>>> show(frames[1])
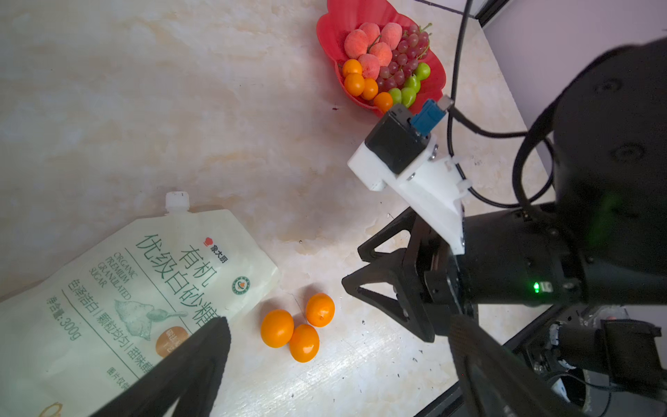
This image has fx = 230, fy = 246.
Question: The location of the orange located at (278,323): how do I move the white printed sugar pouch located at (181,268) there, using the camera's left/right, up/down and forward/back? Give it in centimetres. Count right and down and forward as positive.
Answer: [9.6, 5.2, 0.3]

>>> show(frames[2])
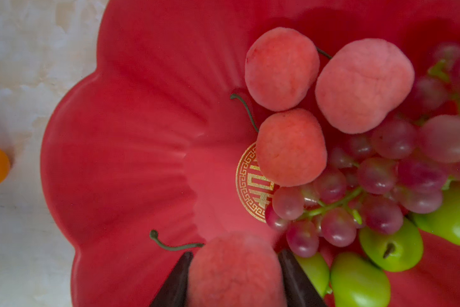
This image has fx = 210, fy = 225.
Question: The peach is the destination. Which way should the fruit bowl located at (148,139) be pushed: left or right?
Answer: right

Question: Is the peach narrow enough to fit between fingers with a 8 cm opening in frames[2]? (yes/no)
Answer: yes

